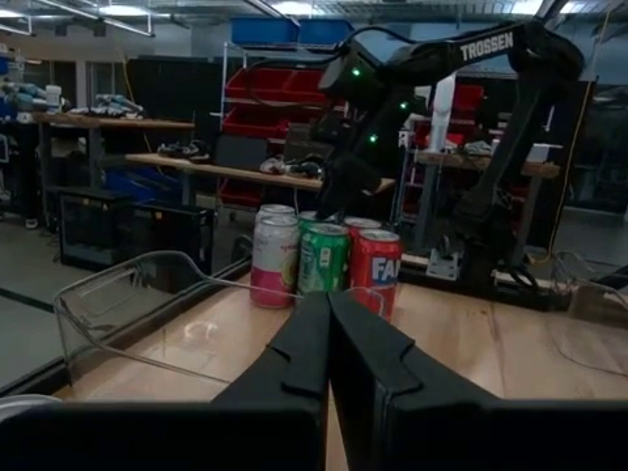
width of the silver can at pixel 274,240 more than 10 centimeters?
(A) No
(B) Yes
A
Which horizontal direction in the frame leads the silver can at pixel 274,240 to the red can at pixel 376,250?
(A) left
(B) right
B
